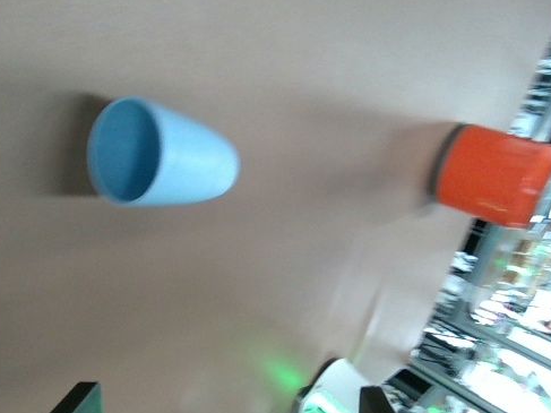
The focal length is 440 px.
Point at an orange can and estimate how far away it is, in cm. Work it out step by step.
Pixel: (492, 174)
Edge pixels: (442, 153), (542, 191)
Span in pixels = √((542 - 442)² + (191 - 153)²) = 107 px
Actual span ≈ 20.0 cm
Distance from the camera = focal length × actual span / span in pixels = 440 × 20.0 / 107 = 82.2 cm
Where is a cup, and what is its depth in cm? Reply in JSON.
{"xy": [165, 174], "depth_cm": 29.9}
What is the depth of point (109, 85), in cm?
32.7
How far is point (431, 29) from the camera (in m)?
0.669
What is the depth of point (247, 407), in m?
0.721
